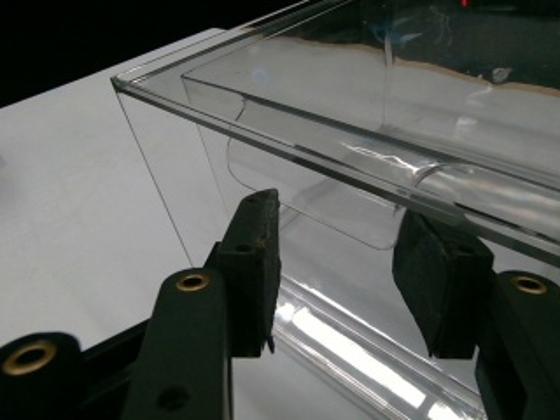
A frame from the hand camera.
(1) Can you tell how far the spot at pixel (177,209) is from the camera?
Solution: 16.7 centimetres
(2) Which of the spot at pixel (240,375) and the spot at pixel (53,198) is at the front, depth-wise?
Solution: the spot at pixel (240,375)
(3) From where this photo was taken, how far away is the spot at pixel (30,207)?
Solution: 28.9 centimetres
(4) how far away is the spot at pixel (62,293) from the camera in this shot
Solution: 22.1 centimetres
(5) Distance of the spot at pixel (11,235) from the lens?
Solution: 26.7 centimetres
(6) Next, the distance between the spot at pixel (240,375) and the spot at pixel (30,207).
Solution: 21.7 centimetres
